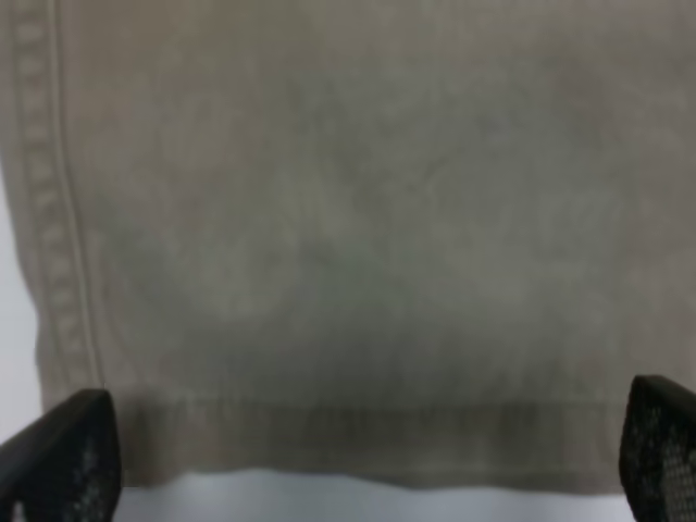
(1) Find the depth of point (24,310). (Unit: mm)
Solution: 156
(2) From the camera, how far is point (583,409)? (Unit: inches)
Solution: 6.9
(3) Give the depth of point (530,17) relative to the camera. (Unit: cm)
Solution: 13.7
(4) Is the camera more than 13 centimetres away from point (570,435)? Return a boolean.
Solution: True
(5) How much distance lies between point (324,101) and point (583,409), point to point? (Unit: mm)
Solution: 106
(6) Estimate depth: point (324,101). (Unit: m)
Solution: 0.138
